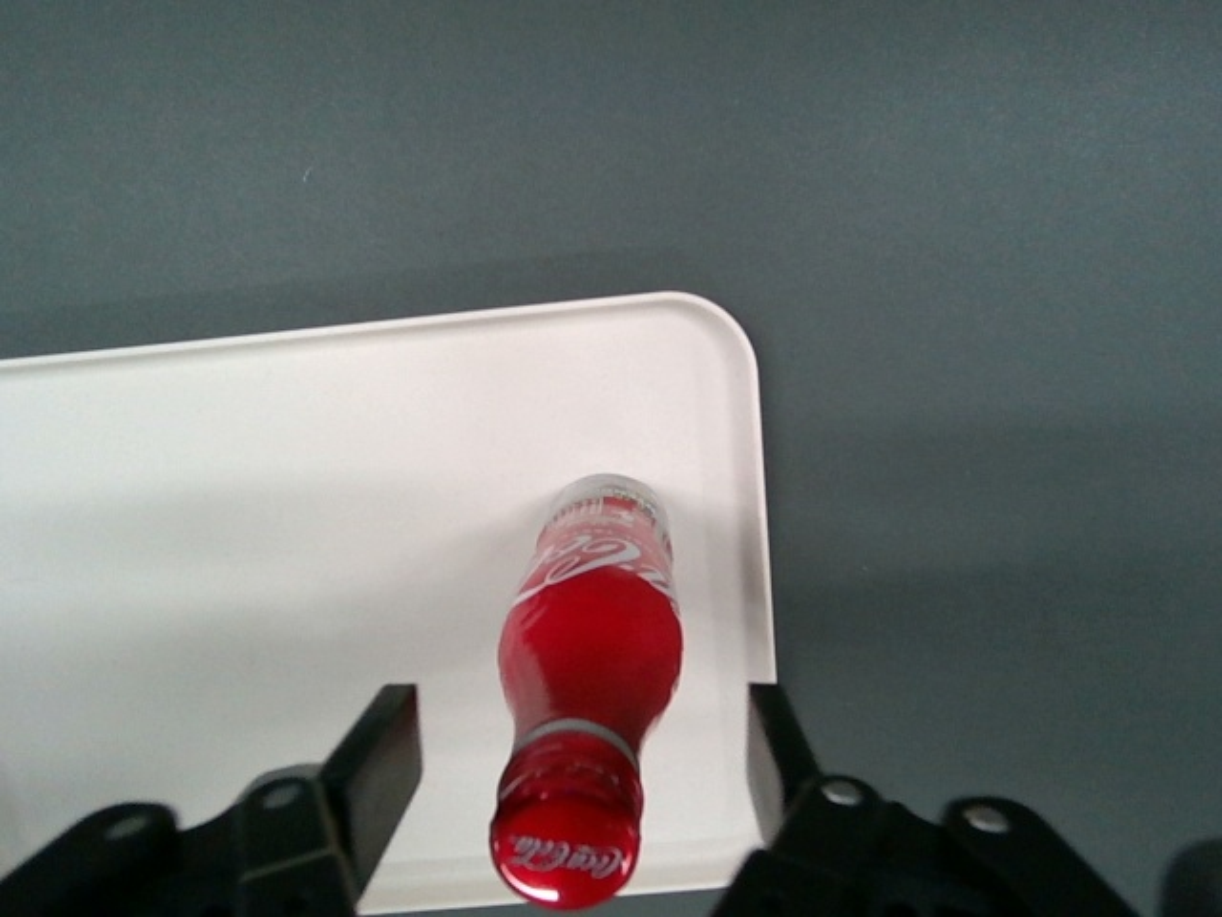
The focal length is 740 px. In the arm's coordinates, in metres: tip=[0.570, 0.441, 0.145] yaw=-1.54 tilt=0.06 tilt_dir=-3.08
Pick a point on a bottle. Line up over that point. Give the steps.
Bottle: pixel (592, 639)
Spot straight below the gripper: (573, 712)
Error right in the picture: about 0.004 m
Error up in the picture: about 0.010 m
Picture right, in the arm's axes = (cos(yaw), sin(yaw)) = (cos(-1.54), sin(-1.54)) = (0.031, -1.000)
Picture up, in the arm's axes = (-sin(yaw), cos(yaw)) = (1.000, 0.031)
Move = error right * picture right + error up * picture up = 0.004 * (0.031, -1.000) + 0.010 * (1.000, 0.031) = (0.010, -0.004) m
Target = tip + move = (0.570, 0.441) + (0.010, -0.004) = (0.580, 0.437) m
Distance to move = sqrt(0.010^2 + (-0.004)^2) = 0.011 m
Lined up already (within 0.02 m)? 0.011 < 0.02, so yes
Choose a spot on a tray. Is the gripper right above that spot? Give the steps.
Tray: pixel (260, 530)
Spot straight below the gripper: (573, 712)
Error right in the picture: about -0.140 m
Error up in the picture: about -0.002 m
Picture right, in the arm's axes = (cos(yaw), sin(yaw)) = (cos(-1.54), sin(-1.54)) = (0.031, -1.000)
Picture up, in the arm's axes = (-sin(yaw), cos(yaw)) = (1.000, 0.031)
Move = error right * picture right + error up * picture up = -0.140 * (0.031, -1.000) + (-0.002) * (1.000, 0.031) = (-0.006, 0.140) m
Target = tip + move = (0.570, 0.441) + (-0.006, 0.140) = (0.564, 0.581) m
Distance to move = sqrt((-0.006)^2 + 0.140^2) = 0.140 m
Lined up (within 0.02 m)? 0.140 >= 0.02, so no
